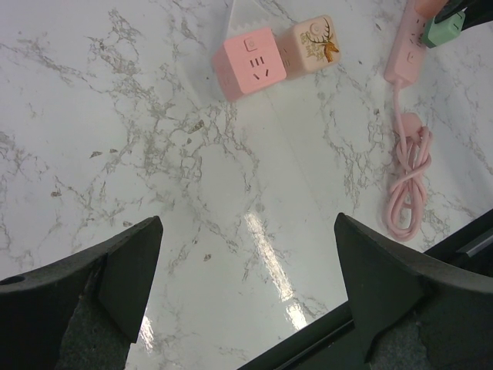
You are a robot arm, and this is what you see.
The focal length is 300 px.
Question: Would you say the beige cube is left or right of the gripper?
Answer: From the hand's current position, the beige cube is to the right.

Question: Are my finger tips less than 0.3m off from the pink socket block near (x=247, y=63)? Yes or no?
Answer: yes

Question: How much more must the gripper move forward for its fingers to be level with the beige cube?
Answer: For the fingertips to be even with the beige cube, the arm must advance 0.265m.

